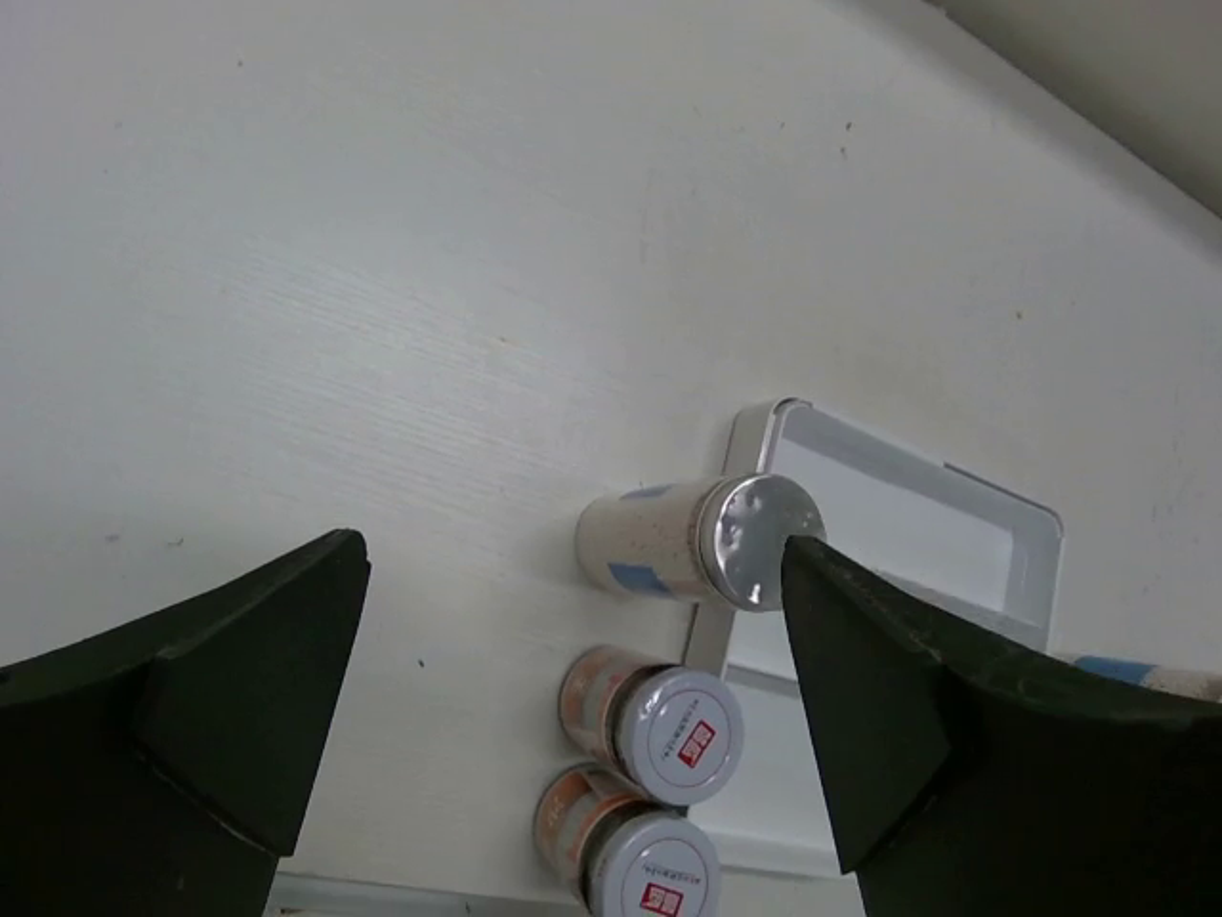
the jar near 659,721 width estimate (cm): 5.5
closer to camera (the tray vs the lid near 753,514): lid
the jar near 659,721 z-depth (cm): 34.4
